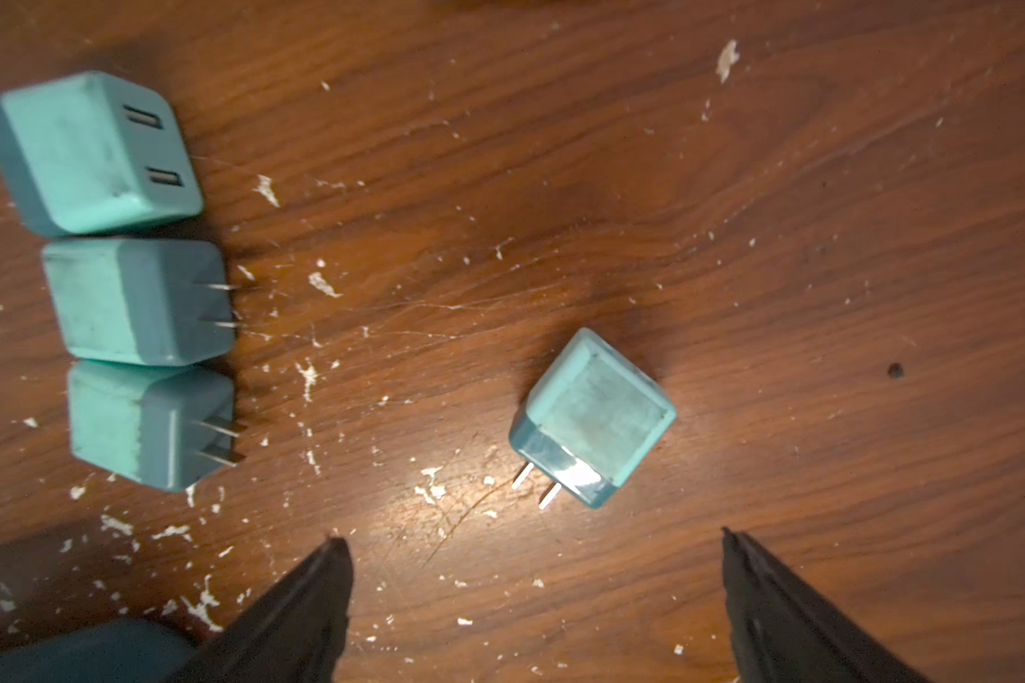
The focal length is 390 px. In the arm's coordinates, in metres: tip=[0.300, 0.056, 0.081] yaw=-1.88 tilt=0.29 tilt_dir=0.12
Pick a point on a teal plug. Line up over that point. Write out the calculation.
Teal plug: pixel (81, 135)
Going straight down, the gripper lands at: (535, 470)
Gap right in the picture ≈ -0.147 m
Gap up in the picture ≈ 0.103 m
Picture right, in the arm's axes = (cos(yaw), sin(yaw)) = (cos(-1.88), sin(-1.88)) = (-0.304, -0.953)
Picture up, in the arm's axes = (-sin(yaw), cos(yaw)) = (0.953, -0.304)
Move = gap right * picture right + gap up * picture up = -0.147 * (-0.304, -0.953) + 0.103 * (0.953, -0.304) = (0.143, 0.109) m
Target = tip + move = (0.300, 0.056) + (0.143, 0.109) = (0.443, 0.165) m
Distance to move = sqrt(0.143^2 + 0.109^2) = 0.180 m
Lined up already (within 0.02 m)? 0.180 >= 0.02, so no
